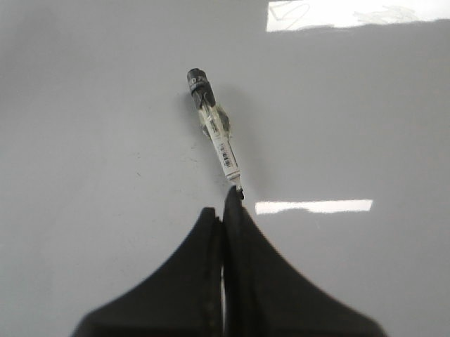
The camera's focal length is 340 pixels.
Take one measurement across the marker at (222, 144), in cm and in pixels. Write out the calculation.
Real size ≈ 13.1 cm
Opposite edges: (195, 68), (242, 198)
Size in the image = √((242 − 195)² + (198 − 68)²) = 138 px
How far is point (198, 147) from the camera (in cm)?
35.6
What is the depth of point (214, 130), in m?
0.285
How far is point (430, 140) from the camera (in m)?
0.353
